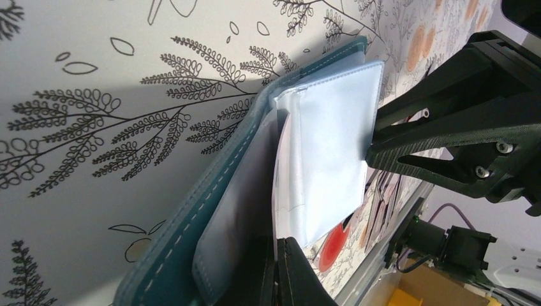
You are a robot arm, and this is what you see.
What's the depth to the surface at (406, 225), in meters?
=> It's roughly 0.512 m from the lens.
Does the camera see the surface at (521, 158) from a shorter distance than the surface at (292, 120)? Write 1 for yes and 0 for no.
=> 0
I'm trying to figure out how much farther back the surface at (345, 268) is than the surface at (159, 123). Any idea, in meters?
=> Close to 0.225 m.
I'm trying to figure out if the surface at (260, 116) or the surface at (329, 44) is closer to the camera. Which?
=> Closer: the surface at (260, 116)
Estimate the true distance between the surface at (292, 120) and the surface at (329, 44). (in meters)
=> Close to 0.047 m.
